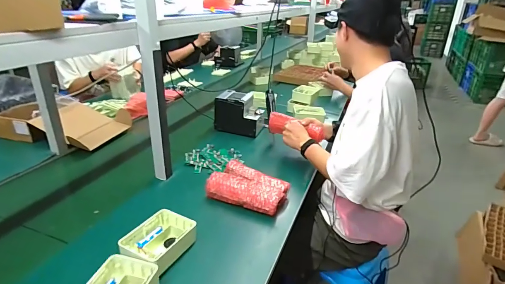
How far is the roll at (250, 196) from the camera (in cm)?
86.2
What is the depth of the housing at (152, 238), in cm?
68.9
